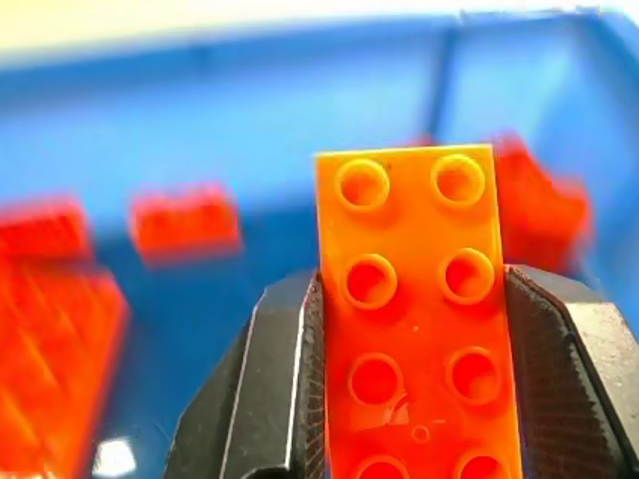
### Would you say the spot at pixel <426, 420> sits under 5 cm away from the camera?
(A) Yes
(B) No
(B)

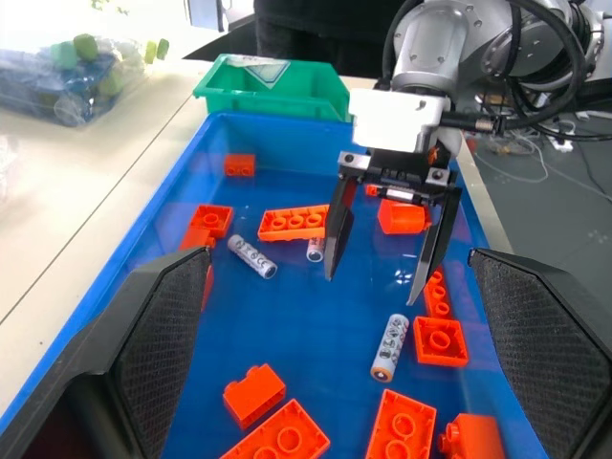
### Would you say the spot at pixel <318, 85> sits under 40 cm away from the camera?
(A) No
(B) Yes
(A)

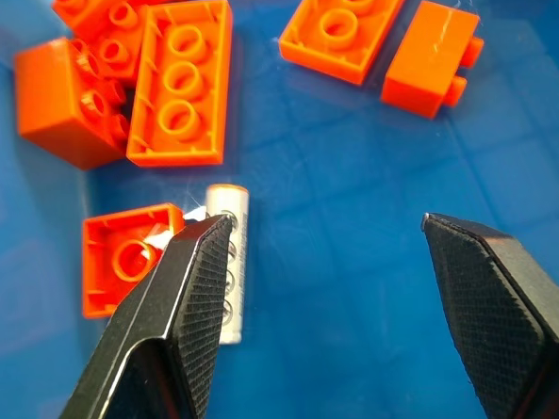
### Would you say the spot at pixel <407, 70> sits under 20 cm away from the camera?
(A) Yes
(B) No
(A)

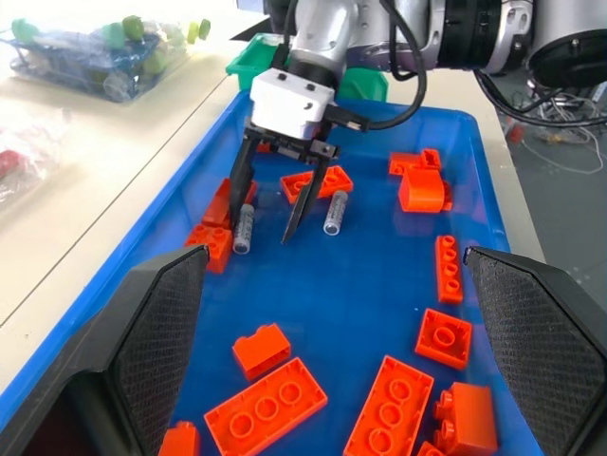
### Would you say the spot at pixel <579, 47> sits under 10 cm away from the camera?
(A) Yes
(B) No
(B)

